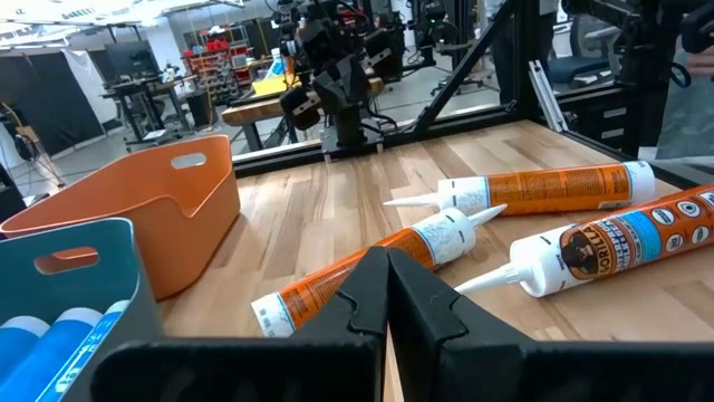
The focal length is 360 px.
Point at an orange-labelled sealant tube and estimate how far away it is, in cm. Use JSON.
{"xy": [608, 185], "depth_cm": 38.2}
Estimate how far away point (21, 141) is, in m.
3.656
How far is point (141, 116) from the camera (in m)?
4.142
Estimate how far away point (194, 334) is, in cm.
35.8
